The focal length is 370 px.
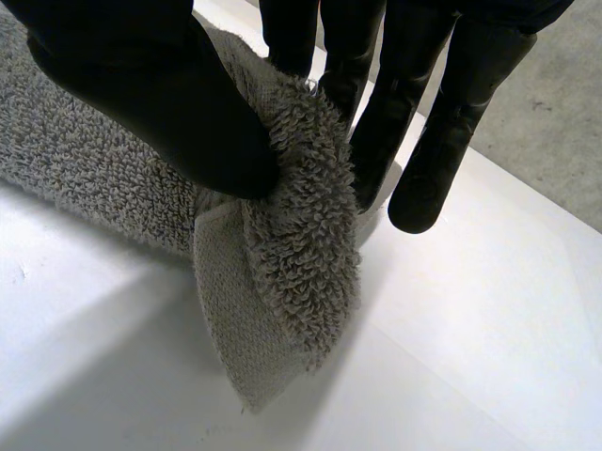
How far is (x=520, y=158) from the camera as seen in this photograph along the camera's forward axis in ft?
1.998

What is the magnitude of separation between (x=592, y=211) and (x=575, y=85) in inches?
7.95

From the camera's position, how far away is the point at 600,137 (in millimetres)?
551

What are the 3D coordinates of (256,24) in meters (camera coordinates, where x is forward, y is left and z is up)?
(0.626, 0.070, 0.336)

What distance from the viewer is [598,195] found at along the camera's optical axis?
22.82 inches

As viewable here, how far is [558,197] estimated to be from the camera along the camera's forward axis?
606 millimetres

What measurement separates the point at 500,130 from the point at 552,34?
14.6cm

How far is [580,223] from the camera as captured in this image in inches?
22.73

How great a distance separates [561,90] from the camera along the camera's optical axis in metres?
0.552

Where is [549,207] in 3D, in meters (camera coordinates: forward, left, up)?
(0.568, -0.390, 0.024)

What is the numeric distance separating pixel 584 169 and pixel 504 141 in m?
0.124

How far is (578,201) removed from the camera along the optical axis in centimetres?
59.5

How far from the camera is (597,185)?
22.64 inches

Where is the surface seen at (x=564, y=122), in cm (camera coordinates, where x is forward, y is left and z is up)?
(56.4, -41.0, 15.4)

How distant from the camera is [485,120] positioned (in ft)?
2.000
